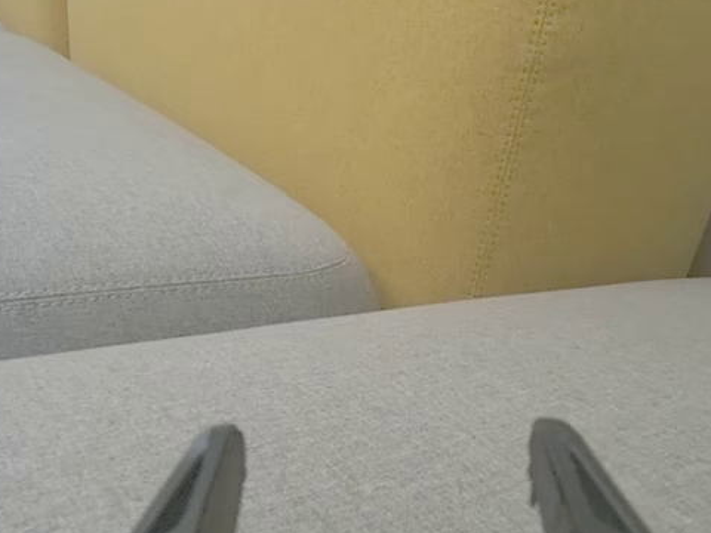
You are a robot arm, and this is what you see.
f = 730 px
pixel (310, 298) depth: 20.3 inches
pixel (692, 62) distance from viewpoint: 22.3 inches
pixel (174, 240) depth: 19.1 inches
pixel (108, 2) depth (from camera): 46.1 inches
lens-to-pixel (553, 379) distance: 11.4 inches
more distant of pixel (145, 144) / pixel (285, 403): Pixel (145, 144)
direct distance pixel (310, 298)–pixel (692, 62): 13.4 inches
